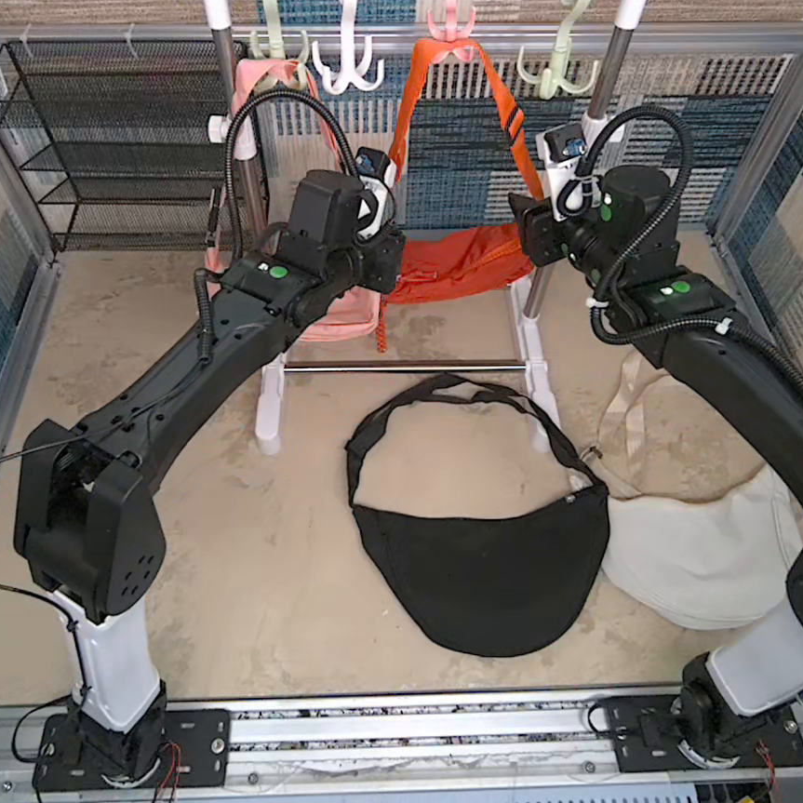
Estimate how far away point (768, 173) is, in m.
1.13
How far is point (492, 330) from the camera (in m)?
1.10
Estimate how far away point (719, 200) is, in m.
1.22
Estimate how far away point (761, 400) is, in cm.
52.3
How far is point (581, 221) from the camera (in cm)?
71.4
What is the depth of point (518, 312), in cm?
106.8
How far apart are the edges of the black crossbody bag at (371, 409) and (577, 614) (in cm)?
35.7
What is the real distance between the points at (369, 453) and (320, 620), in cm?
22.0
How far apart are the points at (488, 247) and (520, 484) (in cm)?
31.7
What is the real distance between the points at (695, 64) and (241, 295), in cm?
80.4
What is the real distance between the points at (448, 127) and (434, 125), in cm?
2.1
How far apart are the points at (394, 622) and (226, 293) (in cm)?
47.4
